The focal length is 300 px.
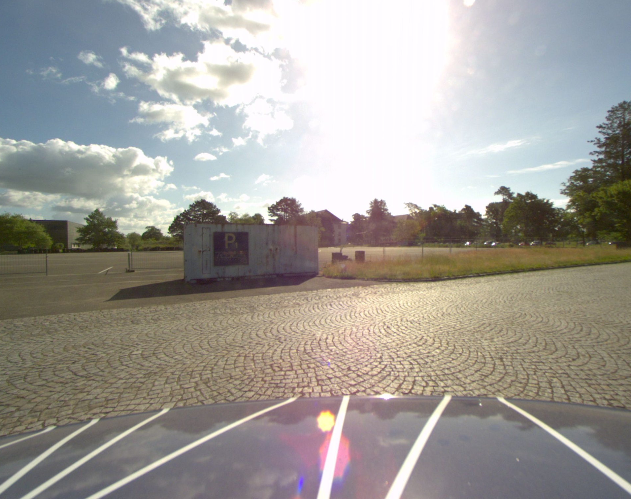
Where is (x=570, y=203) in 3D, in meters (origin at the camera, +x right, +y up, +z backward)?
(46.88, 8.39, -50.14)

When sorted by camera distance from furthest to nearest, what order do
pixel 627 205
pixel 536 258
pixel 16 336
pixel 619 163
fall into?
pixel 619 163
pixel 627 205
pixel 536 258
pixel 16 336

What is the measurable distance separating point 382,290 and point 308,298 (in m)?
3.46

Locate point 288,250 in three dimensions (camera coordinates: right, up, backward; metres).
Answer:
(-1.21, -0.03, -14.86)

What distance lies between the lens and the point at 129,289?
12972 mm

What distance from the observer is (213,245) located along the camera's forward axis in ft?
44.1

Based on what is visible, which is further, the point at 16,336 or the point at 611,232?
the point at 611,232

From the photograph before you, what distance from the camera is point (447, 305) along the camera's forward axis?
26.0 ft

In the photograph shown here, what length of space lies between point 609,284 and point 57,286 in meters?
23.3

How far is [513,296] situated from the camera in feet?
29.4

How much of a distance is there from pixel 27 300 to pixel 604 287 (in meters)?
20.4

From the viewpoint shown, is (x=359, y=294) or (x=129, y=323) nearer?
(x=129, y=323)

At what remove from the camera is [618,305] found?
7.36 metres

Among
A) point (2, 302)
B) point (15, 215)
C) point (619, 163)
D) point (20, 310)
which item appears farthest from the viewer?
point (15, 215)

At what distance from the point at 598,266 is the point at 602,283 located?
12091 mm

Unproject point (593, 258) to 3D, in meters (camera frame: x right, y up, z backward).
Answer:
(22.23, -0.69, -21.65)

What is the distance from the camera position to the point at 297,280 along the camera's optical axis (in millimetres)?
14247

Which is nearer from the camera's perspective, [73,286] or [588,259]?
[73,286]

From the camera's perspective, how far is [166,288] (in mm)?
12843

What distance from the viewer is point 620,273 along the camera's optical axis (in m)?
14.5

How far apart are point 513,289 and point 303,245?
9326 millimetres

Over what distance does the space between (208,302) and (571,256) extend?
2584 centimetres

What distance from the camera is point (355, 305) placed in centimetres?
878
